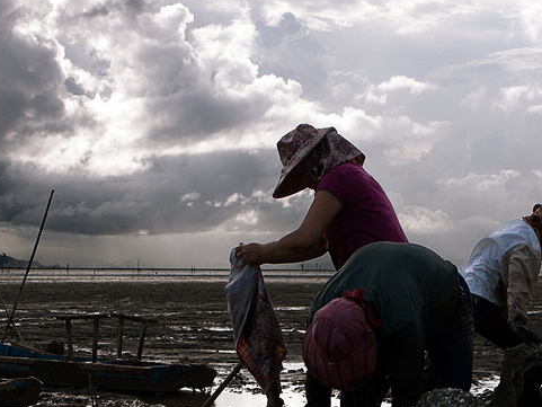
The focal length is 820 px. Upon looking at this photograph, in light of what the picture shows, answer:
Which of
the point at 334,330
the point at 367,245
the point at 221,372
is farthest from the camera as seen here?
the point at 221,372

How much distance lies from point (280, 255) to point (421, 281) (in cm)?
66

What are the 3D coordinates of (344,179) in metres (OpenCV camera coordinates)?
(0.34, -0.11, 3.83)

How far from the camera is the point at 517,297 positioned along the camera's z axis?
17.2 ft

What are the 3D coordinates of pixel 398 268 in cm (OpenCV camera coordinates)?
(52, 27, 332)

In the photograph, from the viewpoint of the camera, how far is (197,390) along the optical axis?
1214 centimetres

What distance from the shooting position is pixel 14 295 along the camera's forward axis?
4567cm

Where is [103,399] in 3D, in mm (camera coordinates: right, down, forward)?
(-2383, 2793, 11648)

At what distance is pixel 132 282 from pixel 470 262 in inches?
2820

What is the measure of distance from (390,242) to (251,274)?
775 mm

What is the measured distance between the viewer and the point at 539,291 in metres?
52.9

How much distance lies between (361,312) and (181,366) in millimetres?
9102

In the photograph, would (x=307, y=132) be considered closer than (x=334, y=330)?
No

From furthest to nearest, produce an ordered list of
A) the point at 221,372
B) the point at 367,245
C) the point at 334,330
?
the point at 221,372, the point at 367,245, the point at 334,330

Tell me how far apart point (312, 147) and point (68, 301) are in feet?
116

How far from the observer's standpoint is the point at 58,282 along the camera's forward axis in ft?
231

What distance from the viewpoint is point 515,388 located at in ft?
18.7

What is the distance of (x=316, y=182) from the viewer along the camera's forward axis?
4.02m

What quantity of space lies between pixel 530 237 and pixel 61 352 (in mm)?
10880

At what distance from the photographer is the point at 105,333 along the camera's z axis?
2248 centimetres

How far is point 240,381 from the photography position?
13.0 meters
